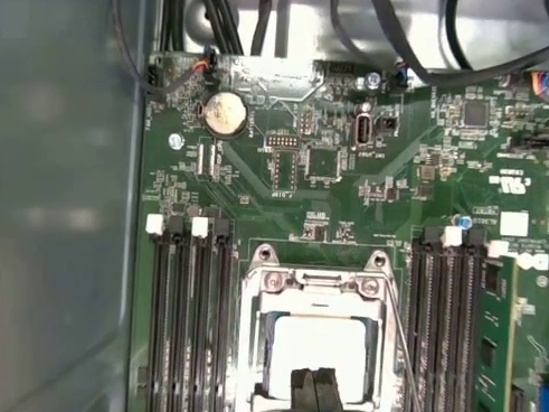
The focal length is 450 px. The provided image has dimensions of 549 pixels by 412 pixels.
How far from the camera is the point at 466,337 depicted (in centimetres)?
21.3

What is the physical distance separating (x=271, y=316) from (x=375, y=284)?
5.2 cm

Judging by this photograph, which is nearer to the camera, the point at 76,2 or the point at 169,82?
the point at 76,2

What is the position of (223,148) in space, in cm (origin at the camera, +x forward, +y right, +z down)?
(21.9, -2.5, -2.8)

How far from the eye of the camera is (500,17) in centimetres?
23.0

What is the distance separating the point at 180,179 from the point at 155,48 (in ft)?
0.229

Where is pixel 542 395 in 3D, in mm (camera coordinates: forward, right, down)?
(212, 132, 93)

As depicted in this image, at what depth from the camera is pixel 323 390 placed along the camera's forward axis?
0.454ft

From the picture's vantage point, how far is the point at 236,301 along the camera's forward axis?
0.711 ft

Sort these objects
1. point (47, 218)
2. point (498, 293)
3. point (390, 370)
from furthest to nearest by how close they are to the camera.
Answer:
point (390, 370) → point (498, 293) → point (47, 218)

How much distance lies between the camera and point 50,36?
136 millimetres

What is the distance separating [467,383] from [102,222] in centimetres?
18.5

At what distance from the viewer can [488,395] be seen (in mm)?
197

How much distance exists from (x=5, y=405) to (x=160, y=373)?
0.098 metres

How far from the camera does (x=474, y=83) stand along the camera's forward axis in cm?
21.8

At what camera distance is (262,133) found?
8.61 inches

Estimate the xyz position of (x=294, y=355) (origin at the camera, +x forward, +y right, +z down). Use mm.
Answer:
(209, 10, 70)

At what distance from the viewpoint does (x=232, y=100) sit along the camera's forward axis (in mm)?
213

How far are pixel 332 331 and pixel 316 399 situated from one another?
7.8 cm

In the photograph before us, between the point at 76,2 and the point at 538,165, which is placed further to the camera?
the point at 538,165

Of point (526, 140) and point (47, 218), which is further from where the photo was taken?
point (526, 140)

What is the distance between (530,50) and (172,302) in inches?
8.95

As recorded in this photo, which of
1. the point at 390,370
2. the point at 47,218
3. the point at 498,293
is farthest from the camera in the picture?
the point at 390,370
